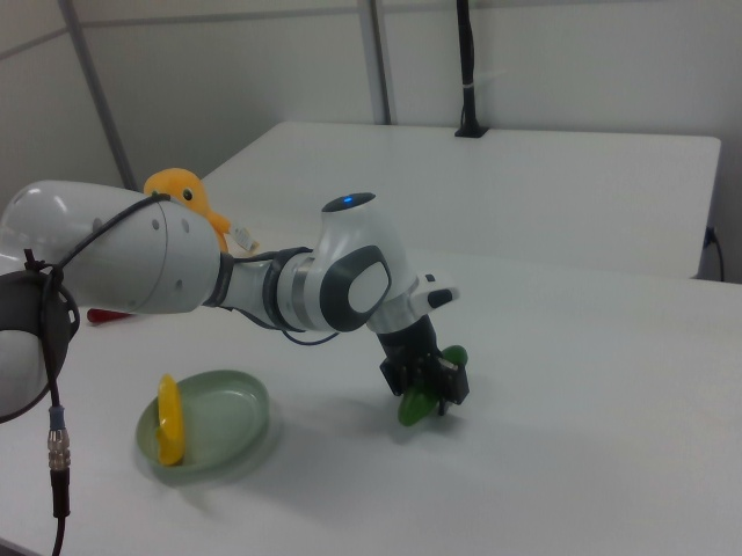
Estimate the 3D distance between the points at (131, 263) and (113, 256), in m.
0.02
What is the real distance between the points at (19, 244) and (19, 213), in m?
0.03
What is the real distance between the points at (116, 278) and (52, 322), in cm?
7.7
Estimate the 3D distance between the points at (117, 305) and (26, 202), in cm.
11.3
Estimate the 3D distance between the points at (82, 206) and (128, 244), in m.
0.05
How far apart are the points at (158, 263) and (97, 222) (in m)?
0.06
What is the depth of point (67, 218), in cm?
55.4
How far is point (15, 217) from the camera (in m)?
0.55
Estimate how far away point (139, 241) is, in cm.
59.1
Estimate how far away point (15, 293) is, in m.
0.50
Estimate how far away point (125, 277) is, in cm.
58.9
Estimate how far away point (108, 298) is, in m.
0.60
